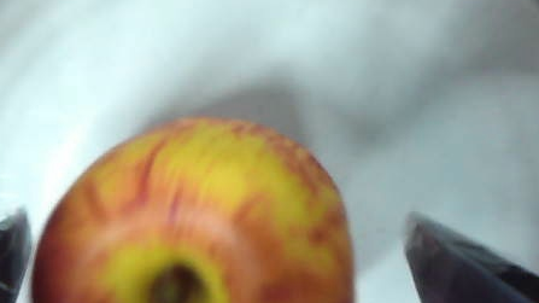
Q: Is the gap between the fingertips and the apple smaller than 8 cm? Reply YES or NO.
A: YES
